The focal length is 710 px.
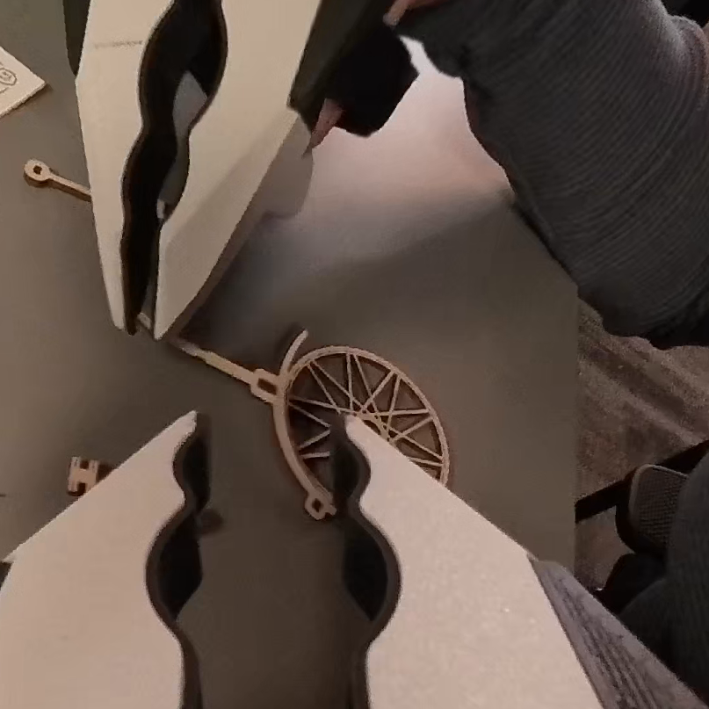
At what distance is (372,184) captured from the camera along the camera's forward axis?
0.318 meters

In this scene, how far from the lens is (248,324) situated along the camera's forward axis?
9.33 inches

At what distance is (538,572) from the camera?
0.093 meters

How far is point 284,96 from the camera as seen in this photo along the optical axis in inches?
7.06

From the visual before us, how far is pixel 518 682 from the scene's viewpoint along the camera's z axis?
7.5 centimetres

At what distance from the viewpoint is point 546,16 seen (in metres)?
0.287

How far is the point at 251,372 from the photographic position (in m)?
0.224

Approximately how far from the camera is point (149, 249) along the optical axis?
0.196m
